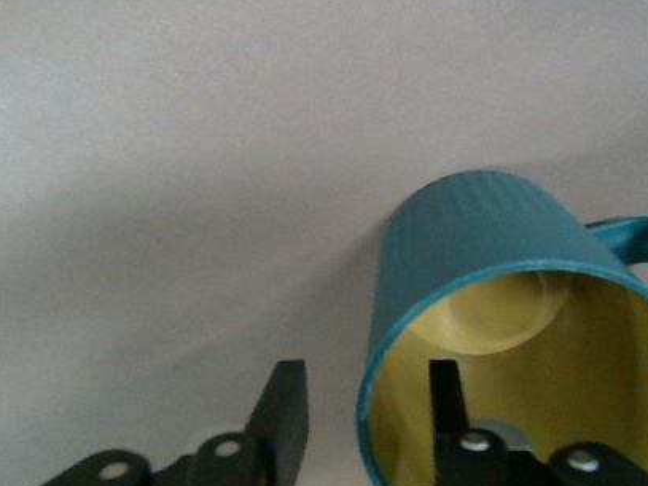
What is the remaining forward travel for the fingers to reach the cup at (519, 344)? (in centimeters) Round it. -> about 5 cm
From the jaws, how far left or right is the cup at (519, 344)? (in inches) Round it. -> 2 in right
